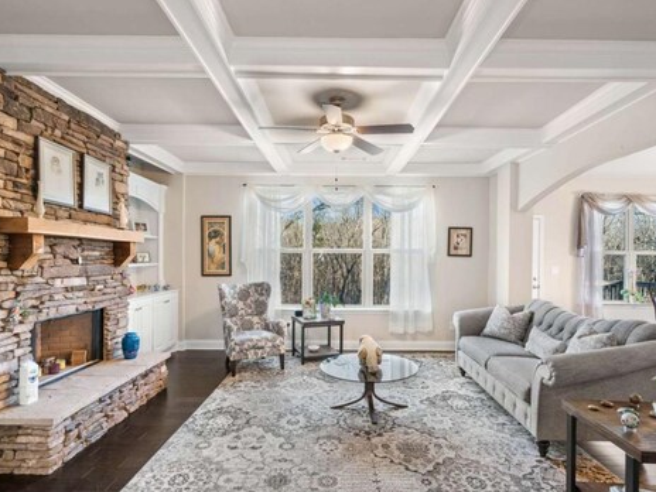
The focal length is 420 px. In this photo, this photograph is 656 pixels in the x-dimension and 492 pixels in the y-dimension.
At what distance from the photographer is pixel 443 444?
316 cm

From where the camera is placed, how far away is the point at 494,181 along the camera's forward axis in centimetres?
619

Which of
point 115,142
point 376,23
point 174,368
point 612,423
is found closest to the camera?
point 612,423

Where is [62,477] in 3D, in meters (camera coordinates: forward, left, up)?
(2.78, 1.73, -1.52)

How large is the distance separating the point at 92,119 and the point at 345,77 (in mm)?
2569

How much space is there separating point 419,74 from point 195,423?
10.7 ft

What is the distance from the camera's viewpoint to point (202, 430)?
11.3 ft

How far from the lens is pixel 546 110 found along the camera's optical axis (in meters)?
3.82

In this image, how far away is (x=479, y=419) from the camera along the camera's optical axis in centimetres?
364

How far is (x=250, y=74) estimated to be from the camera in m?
2.84

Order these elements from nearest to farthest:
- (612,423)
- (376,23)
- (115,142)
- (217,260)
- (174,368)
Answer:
(612,423) → (376,23) → (115,142) → (174,368) → (217,260)

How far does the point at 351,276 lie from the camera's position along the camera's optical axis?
21.2 feet

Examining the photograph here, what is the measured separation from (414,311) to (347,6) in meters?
4.70

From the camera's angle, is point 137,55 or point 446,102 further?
point 446,102

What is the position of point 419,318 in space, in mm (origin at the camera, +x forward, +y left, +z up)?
(6226, -1365, -1088)

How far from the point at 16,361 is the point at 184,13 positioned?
266 cm

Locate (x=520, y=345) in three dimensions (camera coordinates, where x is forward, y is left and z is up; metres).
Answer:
(4.44, -2.07, -1.07)

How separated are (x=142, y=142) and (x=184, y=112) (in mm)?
813

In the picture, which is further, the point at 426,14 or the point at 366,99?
the point at 366,99

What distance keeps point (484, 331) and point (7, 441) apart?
4464mm

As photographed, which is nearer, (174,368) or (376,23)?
(376,23)

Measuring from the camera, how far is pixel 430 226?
20.4 ft

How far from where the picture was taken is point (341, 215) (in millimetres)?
6471
